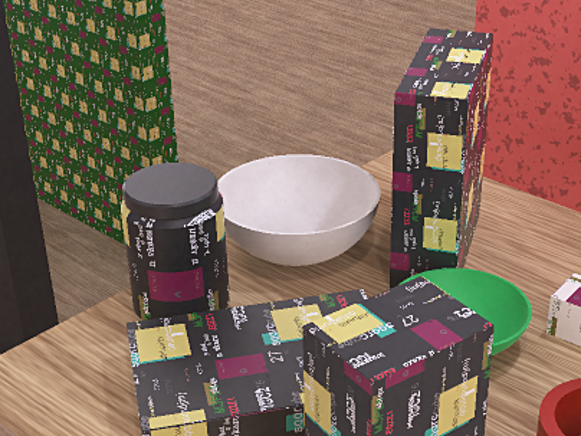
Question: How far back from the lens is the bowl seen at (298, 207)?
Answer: Estimated at 109.9 cm.

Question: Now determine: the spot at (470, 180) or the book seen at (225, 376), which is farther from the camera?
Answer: The spot at (470, 180) is further away.

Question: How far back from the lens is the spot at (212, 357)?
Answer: Looks like 84.8 cm.

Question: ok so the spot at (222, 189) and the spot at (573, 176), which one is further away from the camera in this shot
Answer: I'd go with the spot at (573, 176).

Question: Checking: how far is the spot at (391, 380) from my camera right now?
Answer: It's about 61.6 cm away.

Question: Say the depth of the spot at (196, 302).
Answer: Approximately 92.3 cm.

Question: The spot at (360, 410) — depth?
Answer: Roughly 62.8 cm from the viewpoint.

